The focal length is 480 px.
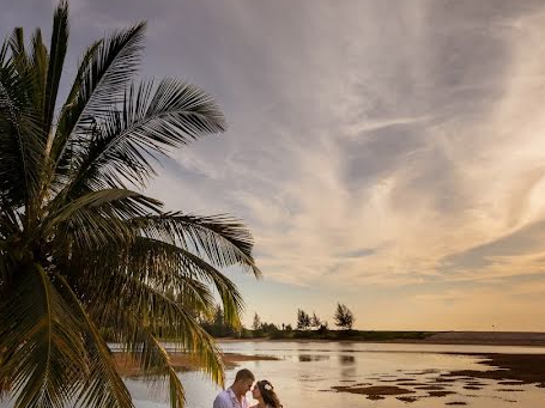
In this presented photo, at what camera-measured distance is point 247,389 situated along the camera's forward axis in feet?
19.8

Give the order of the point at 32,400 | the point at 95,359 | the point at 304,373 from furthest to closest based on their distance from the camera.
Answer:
the point at 304,373, the point at 95,359, the point at 32,400

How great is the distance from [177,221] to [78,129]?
2.39m

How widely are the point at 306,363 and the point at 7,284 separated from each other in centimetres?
4205

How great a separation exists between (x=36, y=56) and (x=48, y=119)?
117cm

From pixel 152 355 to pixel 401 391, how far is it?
20111 millimetres

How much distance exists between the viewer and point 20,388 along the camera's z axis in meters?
4.79

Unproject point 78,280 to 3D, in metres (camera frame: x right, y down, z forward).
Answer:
(-3.07, 1.20, 7.14)

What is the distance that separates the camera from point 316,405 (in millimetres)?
20073

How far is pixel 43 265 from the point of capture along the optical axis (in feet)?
22.9

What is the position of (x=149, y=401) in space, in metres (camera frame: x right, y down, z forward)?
(-5.38, 8.52, 19.68)

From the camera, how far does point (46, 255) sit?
6924 millimetres

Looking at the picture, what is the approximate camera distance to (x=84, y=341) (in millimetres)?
6060

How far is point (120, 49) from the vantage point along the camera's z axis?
7.84 metres

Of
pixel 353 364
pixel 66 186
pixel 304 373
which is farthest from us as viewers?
pixel 353 364

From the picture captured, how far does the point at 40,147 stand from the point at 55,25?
2.56 metres

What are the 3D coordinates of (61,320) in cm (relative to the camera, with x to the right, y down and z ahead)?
(-248, 136, 526)

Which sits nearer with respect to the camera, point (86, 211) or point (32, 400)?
point (32, 400)

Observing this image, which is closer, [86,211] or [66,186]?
[86,211]

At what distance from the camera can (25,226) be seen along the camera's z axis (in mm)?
6771

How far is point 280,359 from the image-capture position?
165 ft

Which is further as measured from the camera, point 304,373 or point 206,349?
point 304,373

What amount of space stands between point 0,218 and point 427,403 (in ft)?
64.0
